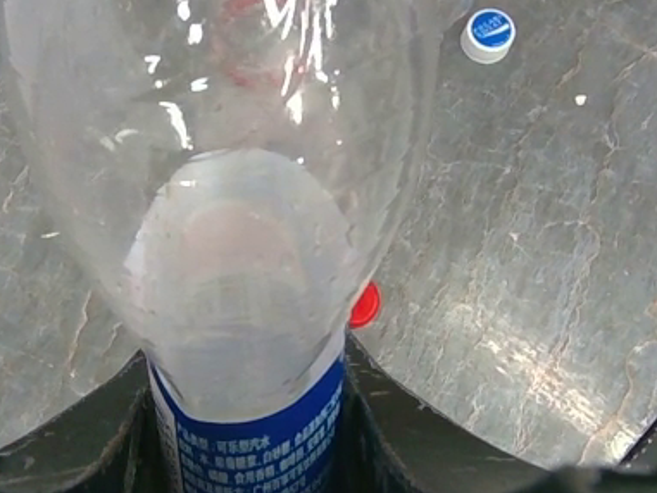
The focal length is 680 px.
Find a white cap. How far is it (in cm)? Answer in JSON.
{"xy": [488, 30], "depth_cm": 41.3}
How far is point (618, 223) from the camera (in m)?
0.40
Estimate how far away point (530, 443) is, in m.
0.37
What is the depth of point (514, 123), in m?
0.41
